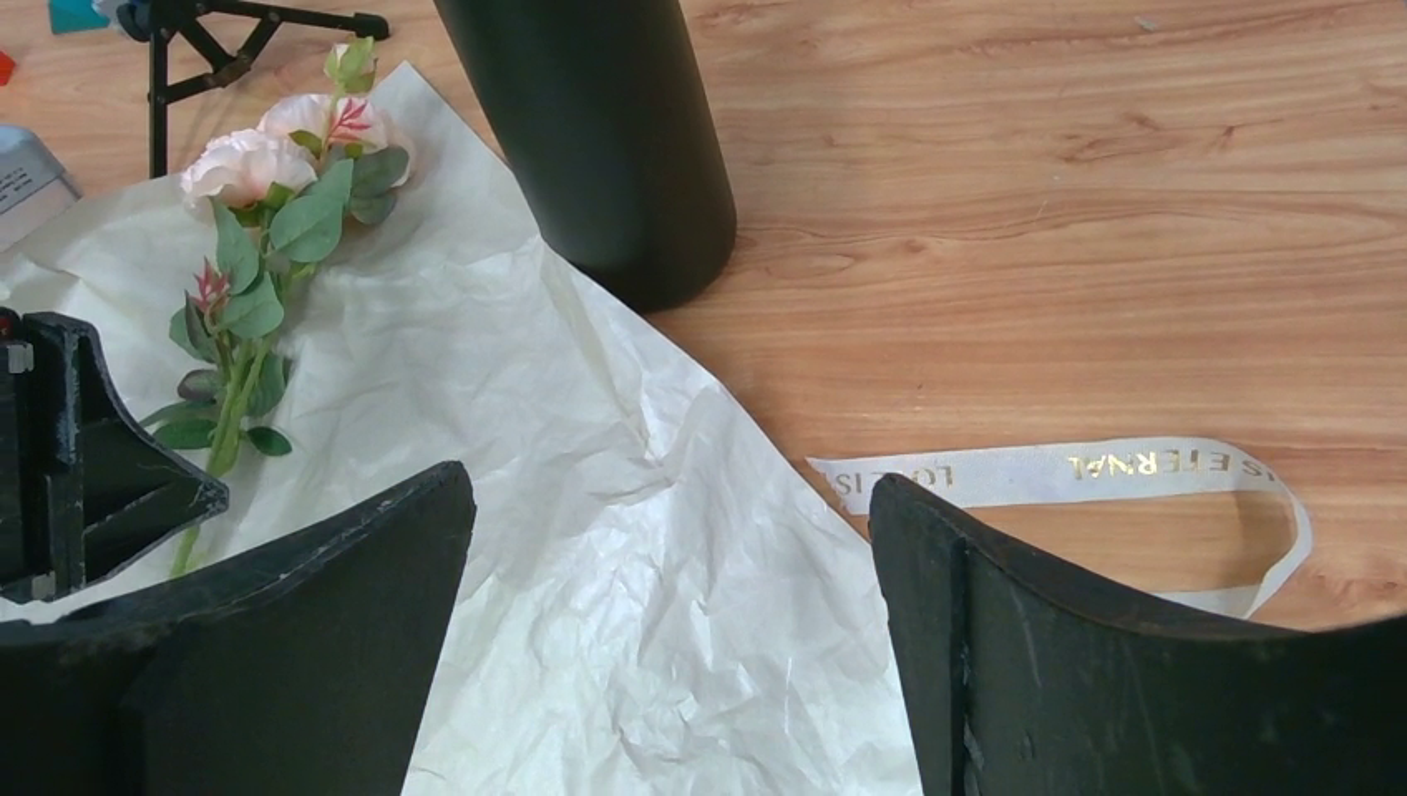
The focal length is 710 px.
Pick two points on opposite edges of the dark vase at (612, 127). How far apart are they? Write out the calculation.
True size ≈ 8.4 cm
Opposite edges: (515, 172), (702, 87)
Size in pixels = √((702 - 515)² + (172 - 87)²) = 205 px
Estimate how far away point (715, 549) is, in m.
0.299
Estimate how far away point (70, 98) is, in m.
0.521
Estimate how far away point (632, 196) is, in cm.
29.7
